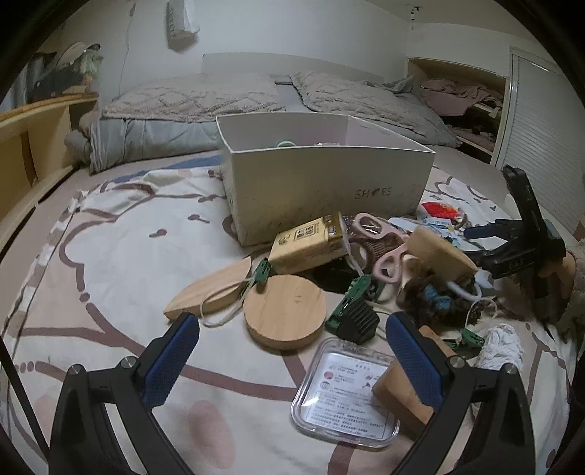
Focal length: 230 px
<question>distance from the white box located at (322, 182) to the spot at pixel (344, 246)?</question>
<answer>88 mm</answer>
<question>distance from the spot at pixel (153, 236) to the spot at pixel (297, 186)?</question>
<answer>194 mm</answer>
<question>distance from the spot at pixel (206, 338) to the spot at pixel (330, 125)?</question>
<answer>488 mm</answer>
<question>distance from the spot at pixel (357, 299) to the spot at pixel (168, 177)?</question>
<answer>387 mm</answer>
